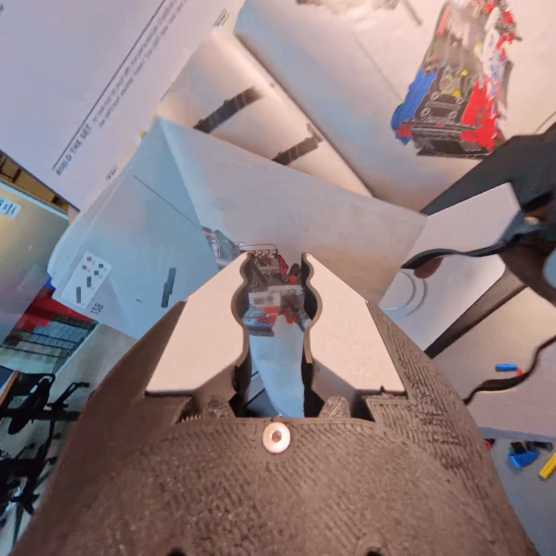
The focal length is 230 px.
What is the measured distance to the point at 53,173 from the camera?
176 mm

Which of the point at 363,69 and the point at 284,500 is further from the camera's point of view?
the point at 363,69

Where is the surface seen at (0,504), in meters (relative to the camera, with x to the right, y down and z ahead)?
(-2.373, 1.942, 1.997)

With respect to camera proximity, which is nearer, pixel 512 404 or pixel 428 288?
pixel 512 404

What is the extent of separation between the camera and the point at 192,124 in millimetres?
150

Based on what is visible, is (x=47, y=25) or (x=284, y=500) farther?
(x=47, y=25)

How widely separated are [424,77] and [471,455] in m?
0.20

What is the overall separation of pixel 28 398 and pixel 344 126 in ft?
13.23

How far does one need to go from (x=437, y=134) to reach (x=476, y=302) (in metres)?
0.22

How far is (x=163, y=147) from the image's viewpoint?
0.16 meters

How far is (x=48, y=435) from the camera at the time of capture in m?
2.75

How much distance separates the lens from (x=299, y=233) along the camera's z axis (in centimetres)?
14.6

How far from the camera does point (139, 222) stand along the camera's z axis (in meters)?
0.18

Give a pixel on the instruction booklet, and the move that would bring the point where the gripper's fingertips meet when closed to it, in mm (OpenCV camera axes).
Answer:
(270, 192), offset (-4, -38, -10)

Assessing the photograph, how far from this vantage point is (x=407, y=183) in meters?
0.17

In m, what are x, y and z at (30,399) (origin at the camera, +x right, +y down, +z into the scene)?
(-2.765, 1.361, 2.607)

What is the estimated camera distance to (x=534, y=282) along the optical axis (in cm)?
11.7

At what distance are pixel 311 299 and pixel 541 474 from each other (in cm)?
28.0
